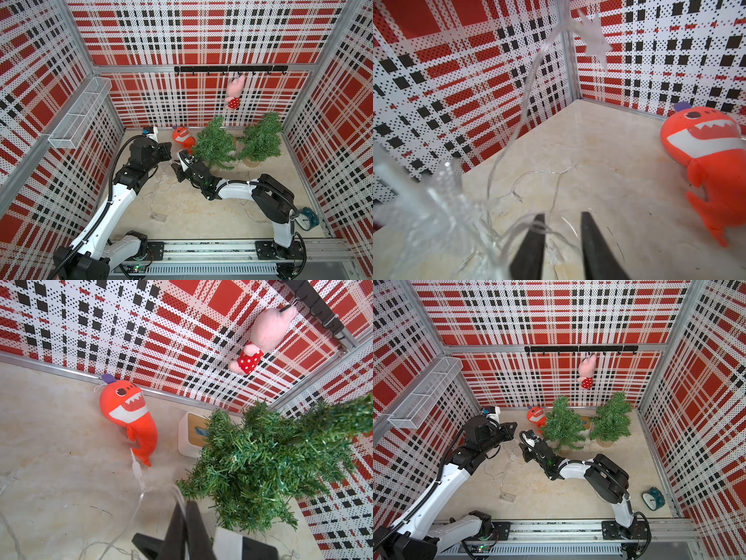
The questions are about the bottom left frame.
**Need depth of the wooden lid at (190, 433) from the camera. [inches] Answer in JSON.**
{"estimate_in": 19.3}

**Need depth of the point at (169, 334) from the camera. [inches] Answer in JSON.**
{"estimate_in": 18.9}

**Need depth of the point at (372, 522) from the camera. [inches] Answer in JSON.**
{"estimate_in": 21.3}

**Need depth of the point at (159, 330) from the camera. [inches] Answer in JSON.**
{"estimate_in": 18.3}

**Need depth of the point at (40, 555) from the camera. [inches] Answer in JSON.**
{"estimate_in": 10.1}

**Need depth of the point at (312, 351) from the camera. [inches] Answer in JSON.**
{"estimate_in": 24.7}

